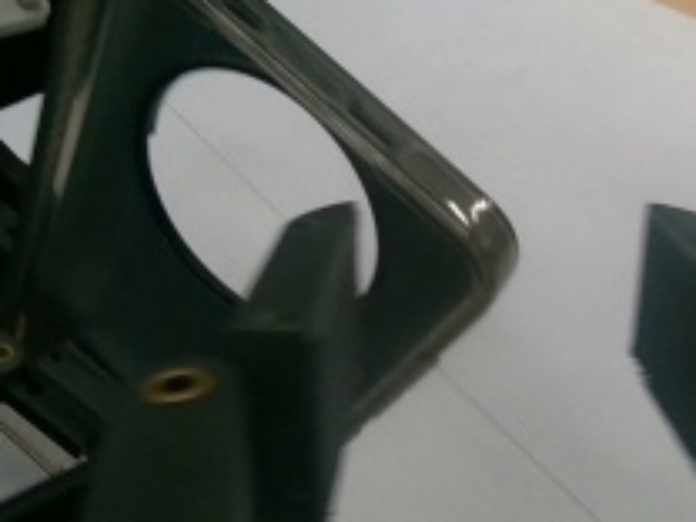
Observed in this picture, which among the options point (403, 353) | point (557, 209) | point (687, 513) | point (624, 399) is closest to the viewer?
point (403, 353)

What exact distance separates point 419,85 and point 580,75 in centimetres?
9.9

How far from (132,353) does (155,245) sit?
0.03m

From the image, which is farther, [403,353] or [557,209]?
[557,209]

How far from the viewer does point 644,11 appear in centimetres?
46.2

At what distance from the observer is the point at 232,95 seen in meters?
0.47

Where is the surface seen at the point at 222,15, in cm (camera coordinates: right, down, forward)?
(-2.0, -3.9, 11.7)

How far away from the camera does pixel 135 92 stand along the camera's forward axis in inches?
5.31

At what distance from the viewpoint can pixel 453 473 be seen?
0.28 m

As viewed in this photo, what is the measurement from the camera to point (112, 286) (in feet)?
0.56

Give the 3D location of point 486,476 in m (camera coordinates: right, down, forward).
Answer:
(0.053, 0.082, 0.275)

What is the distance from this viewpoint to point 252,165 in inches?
16.58

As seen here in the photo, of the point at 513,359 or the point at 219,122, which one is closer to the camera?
the point at 513,359

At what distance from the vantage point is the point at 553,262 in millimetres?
336

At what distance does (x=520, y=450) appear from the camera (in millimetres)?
280

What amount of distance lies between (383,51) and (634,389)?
0.941 feet

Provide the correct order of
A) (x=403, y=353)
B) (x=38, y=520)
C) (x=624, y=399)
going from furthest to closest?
(x=624, y=399), (x=403, y=353), (x=38, y=520)

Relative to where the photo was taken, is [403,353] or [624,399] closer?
[403,353]

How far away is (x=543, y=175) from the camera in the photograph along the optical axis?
37.6 centimetres

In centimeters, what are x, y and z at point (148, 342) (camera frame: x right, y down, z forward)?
(-4.5, 1.9, 17.6)

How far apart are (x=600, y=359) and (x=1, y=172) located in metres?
0.23

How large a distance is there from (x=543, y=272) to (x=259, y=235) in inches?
5.76

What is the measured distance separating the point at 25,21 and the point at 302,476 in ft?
0.44
